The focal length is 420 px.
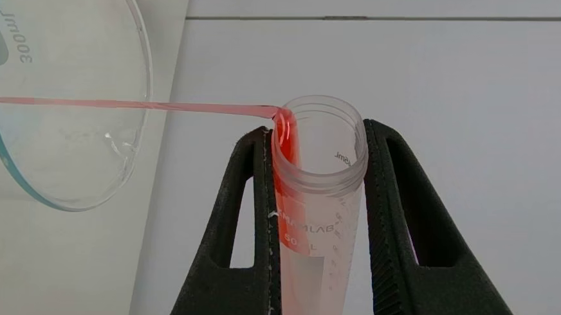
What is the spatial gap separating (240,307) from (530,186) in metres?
0.348

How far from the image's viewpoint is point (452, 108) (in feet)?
1.280

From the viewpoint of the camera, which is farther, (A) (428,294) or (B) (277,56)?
(B) (277,56)

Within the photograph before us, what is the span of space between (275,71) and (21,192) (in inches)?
10.28

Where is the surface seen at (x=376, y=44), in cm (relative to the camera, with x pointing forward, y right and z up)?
(42.0, 9.7, 11.4)

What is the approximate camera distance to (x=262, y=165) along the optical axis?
144 millimetres

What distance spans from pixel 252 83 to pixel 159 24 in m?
0.105

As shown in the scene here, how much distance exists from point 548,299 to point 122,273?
1.151 ft

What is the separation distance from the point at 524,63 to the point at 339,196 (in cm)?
33.8

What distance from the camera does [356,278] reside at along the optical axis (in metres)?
0.362

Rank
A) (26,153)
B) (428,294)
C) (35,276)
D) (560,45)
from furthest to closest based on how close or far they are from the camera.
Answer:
1. (560,45)
2. (35,276)
3. (26,153)
4. (428,294)

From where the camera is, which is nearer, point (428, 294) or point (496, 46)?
point (428, 294)

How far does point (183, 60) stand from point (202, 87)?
0.040 meters

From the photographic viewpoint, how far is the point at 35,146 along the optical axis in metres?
0.201

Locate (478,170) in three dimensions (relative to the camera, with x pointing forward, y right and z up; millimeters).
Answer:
(371, 177, -11)

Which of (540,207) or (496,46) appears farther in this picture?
(496,46)

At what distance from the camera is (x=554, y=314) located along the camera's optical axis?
1.087ft

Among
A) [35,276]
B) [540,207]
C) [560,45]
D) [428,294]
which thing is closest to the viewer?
[428,294]

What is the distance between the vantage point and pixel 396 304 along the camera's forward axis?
9.9cm

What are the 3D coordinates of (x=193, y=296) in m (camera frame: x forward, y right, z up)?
(0.099, -0.021, -0.033)

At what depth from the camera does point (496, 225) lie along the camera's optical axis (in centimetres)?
35.6

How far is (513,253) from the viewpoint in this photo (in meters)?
0.348

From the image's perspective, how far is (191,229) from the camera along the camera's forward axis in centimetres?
39.5
